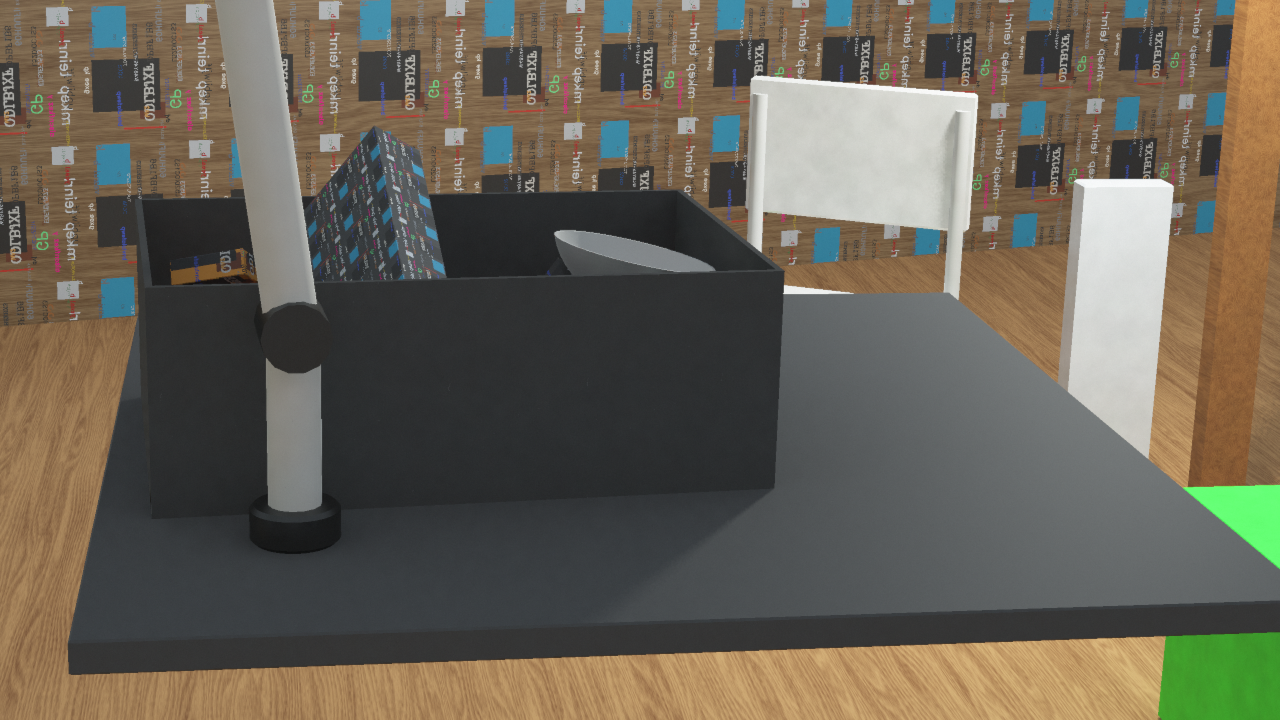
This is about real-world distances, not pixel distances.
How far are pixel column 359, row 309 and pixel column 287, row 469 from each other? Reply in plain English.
Straight-line distance, pixel column 359, row 309 to pixel column 287, row 469: 0.17 metres.

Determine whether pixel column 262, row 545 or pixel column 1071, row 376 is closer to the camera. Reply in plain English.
Of pixel column 262, row 545 and pixel column 1071, row 376, the lower depth value goes to pixel column 262, row 545.

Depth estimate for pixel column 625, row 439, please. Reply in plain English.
Pixel column 625, row 439 lies at roughly 2.18 metres from the camera.

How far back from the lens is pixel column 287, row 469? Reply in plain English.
The distance between the camera and pixel column 287, row 469 comes out to 2.01 metres.

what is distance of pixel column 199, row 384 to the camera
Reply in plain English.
Pixel column 199, row 384 lies at roughly 2.07 metres from the camera.

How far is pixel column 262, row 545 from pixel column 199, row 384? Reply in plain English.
Measured point to point, pixel column 262, row 545 and pixel column 199, row 384 are 0.17 metres apart.

